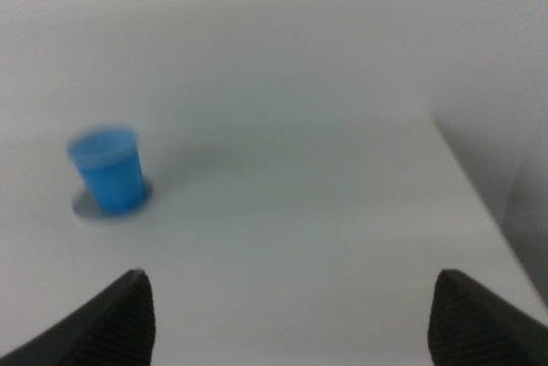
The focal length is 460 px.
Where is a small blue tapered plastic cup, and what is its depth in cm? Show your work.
Location: (101, 151)
Edges: (95, 129), (134, 208)
Span in pixels = √((134 − 95)² + (208 − 129)²) = 88 px
Real span ≈ 9.5 cm
Depth = focal length × real span ÷ span in pixels = 460 × 9.5 ÷ 88 = 49.7 cm
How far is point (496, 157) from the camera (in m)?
0.68
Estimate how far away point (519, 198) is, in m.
0.69
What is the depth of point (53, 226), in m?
0.50
